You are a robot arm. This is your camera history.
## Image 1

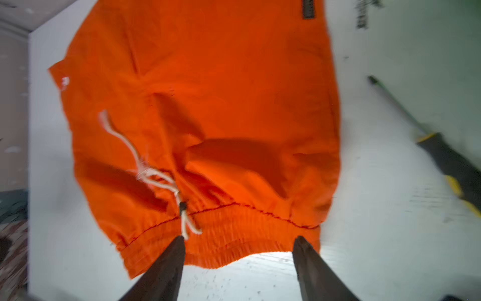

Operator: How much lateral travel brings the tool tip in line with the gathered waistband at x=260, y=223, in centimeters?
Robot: 2.7cm right
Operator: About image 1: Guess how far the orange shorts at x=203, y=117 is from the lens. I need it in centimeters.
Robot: 25.5cm
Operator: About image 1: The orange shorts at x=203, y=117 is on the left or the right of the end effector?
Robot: Left
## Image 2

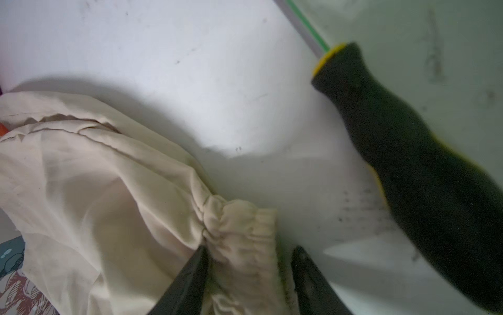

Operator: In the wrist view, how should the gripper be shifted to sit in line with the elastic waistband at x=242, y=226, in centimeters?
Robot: 0.3cm left / 1.5cm up
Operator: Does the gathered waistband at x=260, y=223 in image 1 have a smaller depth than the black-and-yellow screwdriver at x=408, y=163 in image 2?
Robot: No
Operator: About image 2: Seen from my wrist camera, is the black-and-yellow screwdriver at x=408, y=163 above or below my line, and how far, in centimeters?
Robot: 6.3cm up
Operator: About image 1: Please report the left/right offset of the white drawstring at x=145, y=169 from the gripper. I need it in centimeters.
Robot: 15.6cm left
